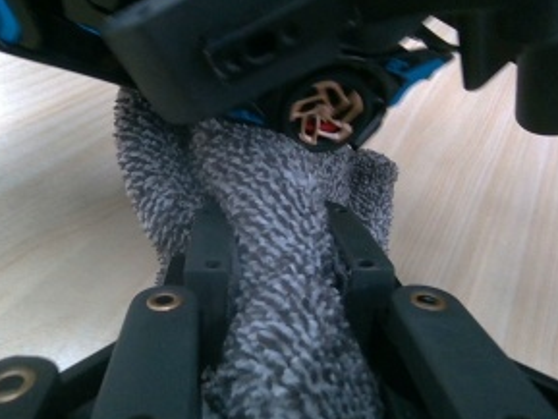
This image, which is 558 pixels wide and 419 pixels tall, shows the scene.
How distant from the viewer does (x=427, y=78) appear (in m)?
0.097

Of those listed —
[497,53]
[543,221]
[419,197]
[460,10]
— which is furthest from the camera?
[543,221]

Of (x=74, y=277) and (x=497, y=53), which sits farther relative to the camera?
(x=74, y=277)

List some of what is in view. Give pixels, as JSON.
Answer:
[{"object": "bunched grey cloth", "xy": [277, 267]}]

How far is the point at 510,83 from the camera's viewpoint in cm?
35.2

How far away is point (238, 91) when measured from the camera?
7.9 centimetres

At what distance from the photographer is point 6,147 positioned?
6.00 inches

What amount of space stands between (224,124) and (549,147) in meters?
0.295

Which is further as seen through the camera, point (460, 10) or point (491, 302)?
point (491, 302)

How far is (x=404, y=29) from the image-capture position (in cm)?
7.4

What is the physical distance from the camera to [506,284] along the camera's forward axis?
206 mm

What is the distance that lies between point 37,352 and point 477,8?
0.436 feet

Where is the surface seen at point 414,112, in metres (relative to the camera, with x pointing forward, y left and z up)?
(0.273, -0.084, 0.061)

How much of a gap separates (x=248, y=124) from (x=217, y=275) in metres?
0.033

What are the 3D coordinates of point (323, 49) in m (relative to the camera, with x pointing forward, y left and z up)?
(0.075, -0.008, 0.028)

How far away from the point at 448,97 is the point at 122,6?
0.273 meters

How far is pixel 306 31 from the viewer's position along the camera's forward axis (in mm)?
72

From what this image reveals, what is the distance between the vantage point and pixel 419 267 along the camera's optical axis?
19.3 centimetres
